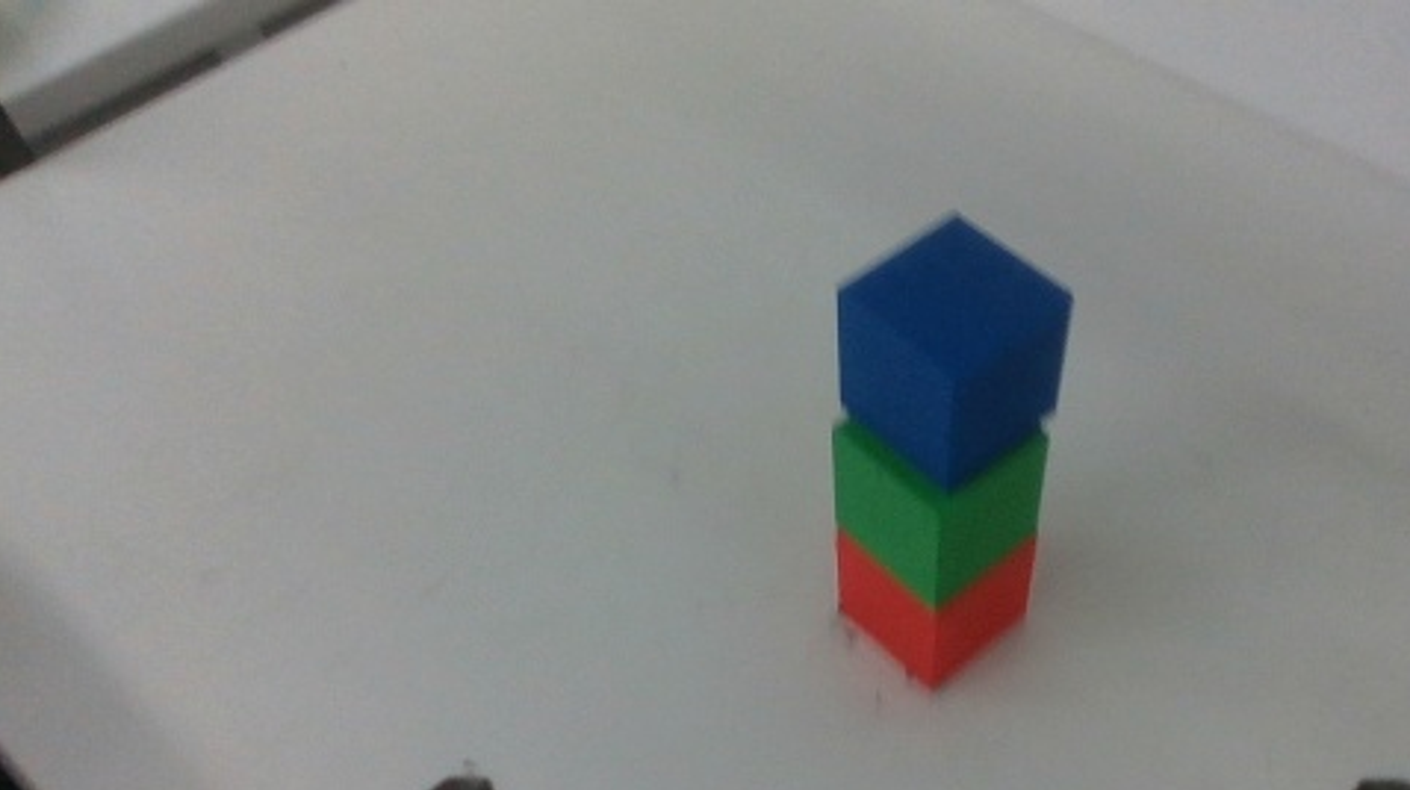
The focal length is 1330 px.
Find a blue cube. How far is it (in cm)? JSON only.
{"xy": [954, 313], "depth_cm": 36.9}
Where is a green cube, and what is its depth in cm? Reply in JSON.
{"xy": [936, 532], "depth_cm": 40.0}
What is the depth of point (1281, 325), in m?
0.578
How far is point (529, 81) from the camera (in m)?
0.683
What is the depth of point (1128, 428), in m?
0.544
